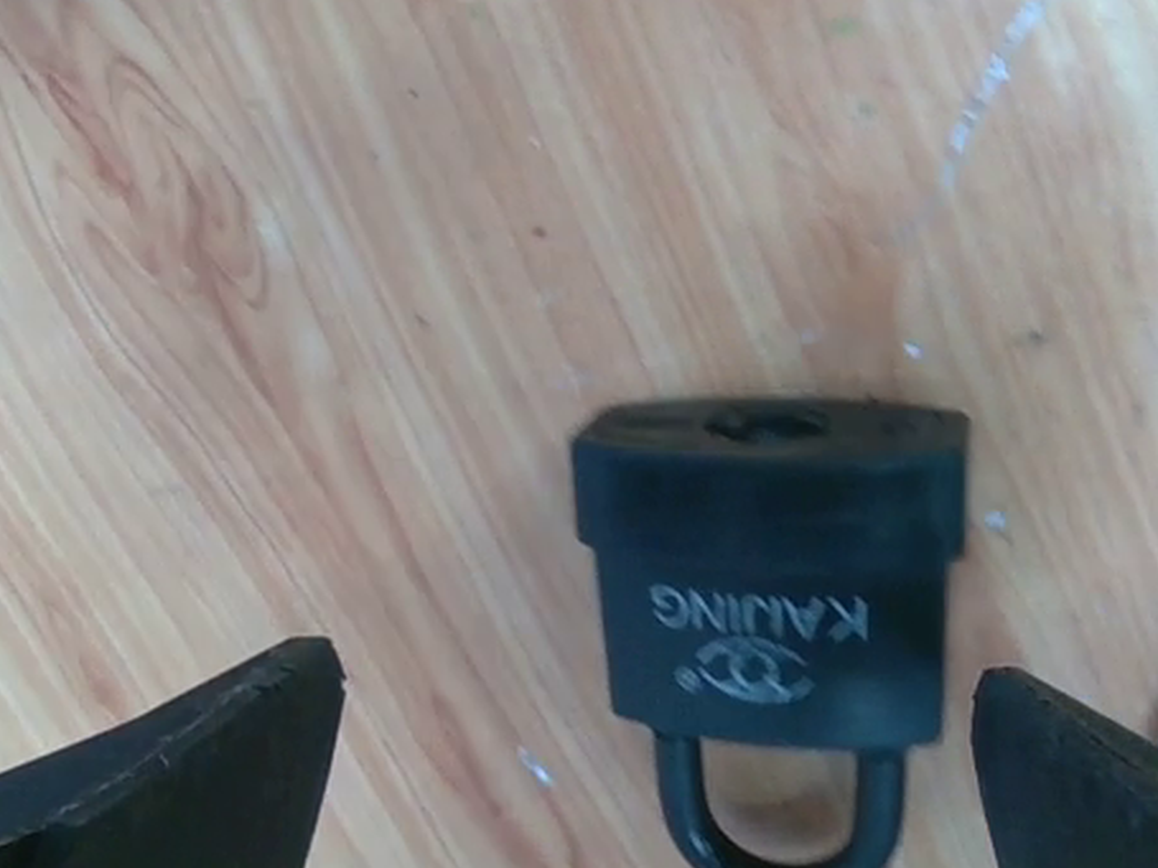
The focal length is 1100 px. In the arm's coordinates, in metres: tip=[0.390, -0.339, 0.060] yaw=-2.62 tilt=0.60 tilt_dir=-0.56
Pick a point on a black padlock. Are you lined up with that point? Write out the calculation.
Black padlock: pixel (769, 507)
Spot straight below the gripper: (687, 634)
Gap right in the image ≈ 0.012 m
Gap up in the image ≈ 0.022 m
Image right, in the arm's axes = (cos(yaw), sin(yaw)) = (cos(-2.62), sin(-2.62)) = (-0.867, -0.498)
Image up, in the arm's axes = (-sin(yaw), cos(yaw)) = (0.498, -0.867)
Move = gap right · image right + gap up · image up = 0.012 · (-0.867, -0.498) + 0.022 · (0.498, -0.867) = (0.001, -0.025) m
New position = tip + move = (0.390, -0.339) + (0.001, -0.025) = (0.391, -0.364) m
Distance to move = √(0.001² + (-0.025)²) = 0.025 m
Lined up (within 0.02 m)? 0.025 ≥ 0.02, so no
